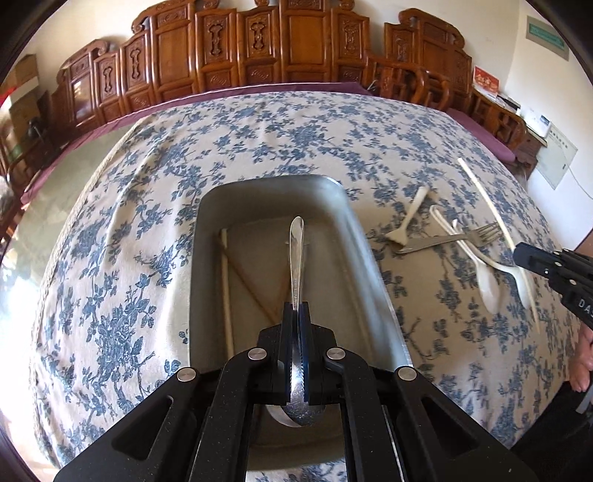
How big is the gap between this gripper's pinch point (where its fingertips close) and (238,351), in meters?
0.07

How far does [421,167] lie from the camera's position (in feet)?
1.04

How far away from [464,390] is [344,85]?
1.26 m

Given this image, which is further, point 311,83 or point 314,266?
point 311,83

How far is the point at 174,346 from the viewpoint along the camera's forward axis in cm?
15.6

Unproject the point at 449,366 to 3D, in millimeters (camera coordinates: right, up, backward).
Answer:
(135, -101, -149)

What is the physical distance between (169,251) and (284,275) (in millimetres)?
122

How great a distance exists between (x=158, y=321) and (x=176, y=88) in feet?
4.23

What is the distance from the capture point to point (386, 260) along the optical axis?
21.1cm

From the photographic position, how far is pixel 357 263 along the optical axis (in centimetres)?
17.5

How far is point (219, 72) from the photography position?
0.86 m

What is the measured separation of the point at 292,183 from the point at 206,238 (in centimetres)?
9.0

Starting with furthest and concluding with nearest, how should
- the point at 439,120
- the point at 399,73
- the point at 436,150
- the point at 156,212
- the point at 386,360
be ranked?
the point at 399,73, the point at 439,120, the point at 436,150, the point at 156,212, the point at 386,360

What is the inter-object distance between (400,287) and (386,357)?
7.8cm

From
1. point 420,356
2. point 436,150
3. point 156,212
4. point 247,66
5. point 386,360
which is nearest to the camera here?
point 386,360

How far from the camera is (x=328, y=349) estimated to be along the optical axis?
8.2 cm

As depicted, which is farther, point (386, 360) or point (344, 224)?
point (344, 224)

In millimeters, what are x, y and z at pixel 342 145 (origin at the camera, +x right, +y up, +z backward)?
(73, 170, -330)

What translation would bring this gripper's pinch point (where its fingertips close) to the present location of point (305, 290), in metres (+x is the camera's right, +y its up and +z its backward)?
(0.008, 0.002, -0.059)

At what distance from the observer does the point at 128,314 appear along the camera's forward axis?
0.17 metres

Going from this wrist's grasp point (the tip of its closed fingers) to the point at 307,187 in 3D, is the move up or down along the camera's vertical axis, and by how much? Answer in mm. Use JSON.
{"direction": "up", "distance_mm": 94}

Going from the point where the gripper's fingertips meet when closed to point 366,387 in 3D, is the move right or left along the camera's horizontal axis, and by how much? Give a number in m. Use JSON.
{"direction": "right", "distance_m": 0.023}

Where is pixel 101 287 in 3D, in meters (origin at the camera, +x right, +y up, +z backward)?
(-0.214, -0.039, -0.180)

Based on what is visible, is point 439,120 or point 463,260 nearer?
point 463,260

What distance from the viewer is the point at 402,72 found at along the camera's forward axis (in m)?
0.63

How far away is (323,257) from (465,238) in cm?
18.1

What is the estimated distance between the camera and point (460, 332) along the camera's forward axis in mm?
166
